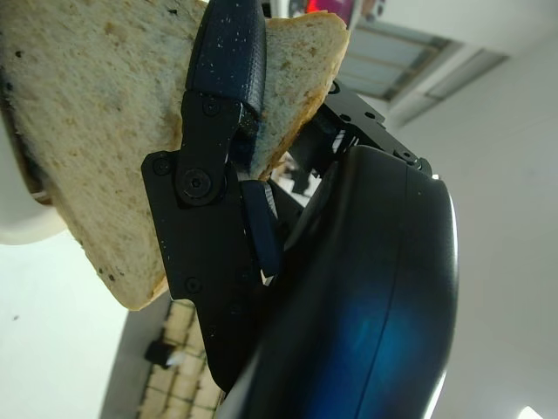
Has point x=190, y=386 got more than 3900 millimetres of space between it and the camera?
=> No.
